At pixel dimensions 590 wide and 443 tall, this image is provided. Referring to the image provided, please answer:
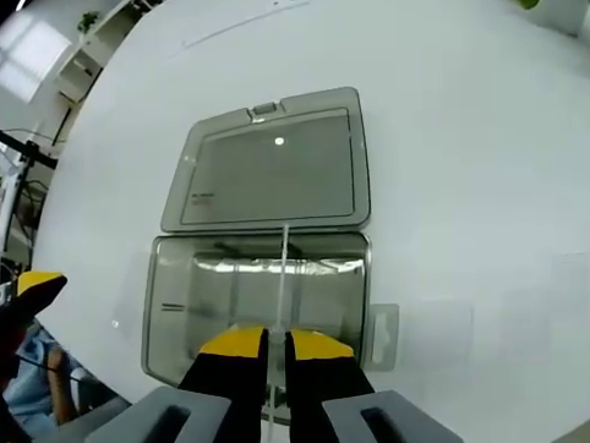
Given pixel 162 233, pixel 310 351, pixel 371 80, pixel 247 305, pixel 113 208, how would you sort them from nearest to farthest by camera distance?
1. pixel 310 351
2. pixel 247 305
3. pixel 371 80
4. pixel 162 233
5. pixel 113 208

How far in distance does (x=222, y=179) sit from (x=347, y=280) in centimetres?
12.6

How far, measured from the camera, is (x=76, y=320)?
271 mm

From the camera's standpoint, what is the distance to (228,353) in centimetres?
8.4

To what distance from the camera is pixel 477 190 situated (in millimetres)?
157

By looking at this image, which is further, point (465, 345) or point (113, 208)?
point (113, 208)

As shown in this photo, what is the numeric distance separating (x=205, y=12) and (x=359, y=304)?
631mm

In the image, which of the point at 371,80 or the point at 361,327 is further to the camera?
the point at 371,80

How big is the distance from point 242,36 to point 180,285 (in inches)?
14.07

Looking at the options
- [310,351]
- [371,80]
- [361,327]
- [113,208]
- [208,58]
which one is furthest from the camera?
[208,58]

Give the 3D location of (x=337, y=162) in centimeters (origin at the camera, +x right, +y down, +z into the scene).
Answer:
(3.0, -4.1, 17.5)

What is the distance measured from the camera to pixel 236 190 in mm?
196

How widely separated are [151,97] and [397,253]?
43.0cm

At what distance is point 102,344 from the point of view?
23.8 centimetres

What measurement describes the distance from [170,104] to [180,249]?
242 millimetres

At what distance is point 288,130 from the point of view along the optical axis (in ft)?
0.66

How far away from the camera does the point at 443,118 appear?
7.11 inches

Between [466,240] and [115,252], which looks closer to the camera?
[466,240]

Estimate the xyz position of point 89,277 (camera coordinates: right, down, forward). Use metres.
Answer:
(-0.291, 0.083, 0.280)

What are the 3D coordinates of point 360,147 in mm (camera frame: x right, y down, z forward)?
(44, -49, 165)

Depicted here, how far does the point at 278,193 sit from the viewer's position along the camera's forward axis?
18.2cm

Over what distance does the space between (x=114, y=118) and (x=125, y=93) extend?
0.227 ft

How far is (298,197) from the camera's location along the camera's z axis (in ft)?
0.58
